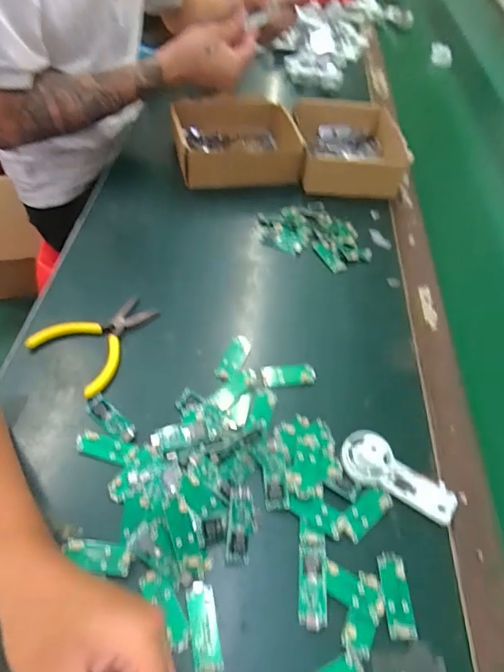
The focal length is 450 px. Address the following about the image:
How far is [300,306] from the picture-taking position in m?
0.490

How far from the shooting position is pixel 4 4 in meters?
0.495

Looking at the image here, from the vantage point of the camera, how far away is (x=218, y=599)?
30.9 cm

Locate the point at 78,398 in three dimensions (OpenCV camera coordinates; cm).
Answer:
(-15.6, 5.7, 39.4)

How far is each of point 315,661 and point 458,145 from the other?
4.127ft

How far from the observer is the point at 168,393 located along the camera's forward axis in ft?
1.483

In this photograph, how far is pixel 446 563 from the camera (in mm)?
336

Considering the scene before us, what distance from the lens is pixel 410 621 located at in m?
0.308

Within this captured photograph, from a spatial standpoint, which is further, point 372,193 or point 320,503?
point 372,193

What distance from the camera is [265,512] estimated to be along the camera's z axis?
0.347 meters

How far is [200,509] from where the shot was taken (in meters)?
0.336

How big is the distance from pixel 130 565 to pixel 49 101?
1.811 feet

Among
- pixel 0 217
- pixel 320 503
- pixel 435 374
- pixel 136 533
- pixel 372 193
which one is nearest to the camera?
pixel 136 533

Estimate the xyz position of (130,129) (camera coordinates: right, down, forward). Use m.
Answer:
(-0.197, -0.333, 0.730)

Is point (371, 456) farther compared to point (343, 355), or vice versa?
point (343, 355)

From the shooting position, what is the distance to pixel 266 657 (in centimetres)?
28.9

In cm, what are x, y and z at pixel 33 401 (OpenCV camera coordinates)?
(-19.5, 5.9, 38.9)

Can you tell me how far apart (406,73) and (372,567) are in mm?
1116

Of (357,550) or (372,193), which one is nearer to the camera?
(357,550)

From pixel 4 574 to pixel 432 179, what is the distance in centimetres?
137.3

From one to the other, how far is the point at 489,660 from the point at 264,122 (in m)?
0.671

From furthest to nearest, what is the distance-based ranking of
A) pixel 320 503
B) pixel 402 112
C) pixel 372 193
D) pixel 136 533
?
1. pixel 402 112
2. pixel 372 193
3. pixel 320 503
4. pixel 136 533

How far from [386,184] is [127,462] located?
48.8 centimetres
